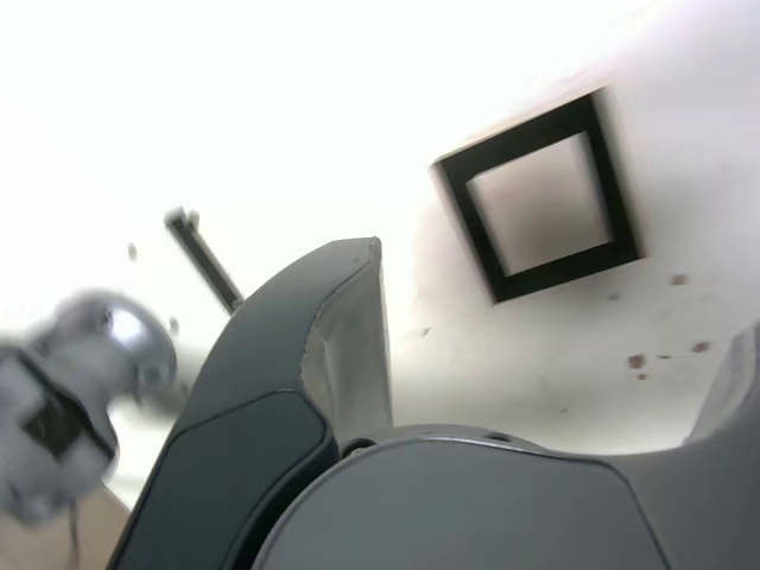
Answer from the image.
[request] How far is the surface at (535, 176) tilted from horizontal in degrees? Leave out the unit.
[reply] 0
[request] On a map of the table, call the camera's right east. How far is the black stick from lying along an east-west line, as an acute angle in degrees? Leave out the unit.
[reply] 62
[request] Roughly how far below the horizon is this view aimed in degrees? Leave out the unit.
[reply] 59
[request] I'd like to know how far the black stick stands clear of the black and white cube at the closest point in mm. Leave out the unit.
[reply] 172
